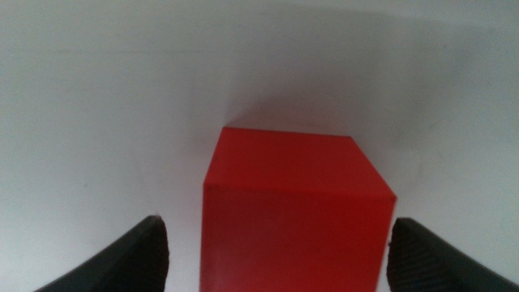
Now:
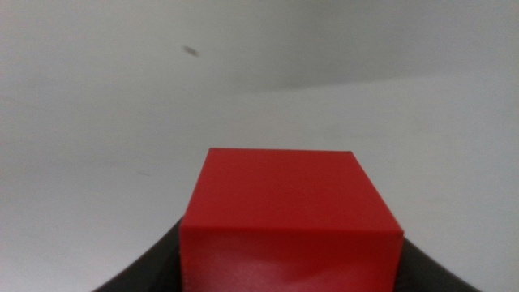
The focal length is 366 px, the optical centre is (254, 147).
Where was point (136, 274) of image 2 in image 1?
on the gripper
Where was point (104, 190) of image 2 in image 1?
out of view
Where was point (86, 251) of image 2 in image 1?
out of view
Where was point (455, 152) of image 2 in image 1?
[432, 177]
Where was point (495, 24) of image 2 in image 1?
out of view
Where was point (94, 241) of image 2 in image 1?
out of view
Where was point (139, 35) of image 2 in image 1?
out of view
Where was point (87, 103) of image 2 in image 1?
out of view
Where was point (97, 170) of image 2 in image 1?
out of view
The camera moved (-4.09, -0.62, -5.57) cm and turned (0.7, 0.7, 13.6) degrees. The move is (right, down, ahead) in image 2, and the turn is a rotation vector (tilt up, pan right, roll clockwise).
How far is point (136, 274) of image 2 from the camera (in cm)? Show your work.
In image 1: it moves with the camera, so can't triangulate
Estimated depth ≈ 8.2 cm
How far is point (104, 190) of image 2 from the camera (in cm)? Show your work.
In image 1: out of view, so can't triangulate
Estimated depth ≈ 19.3 cm
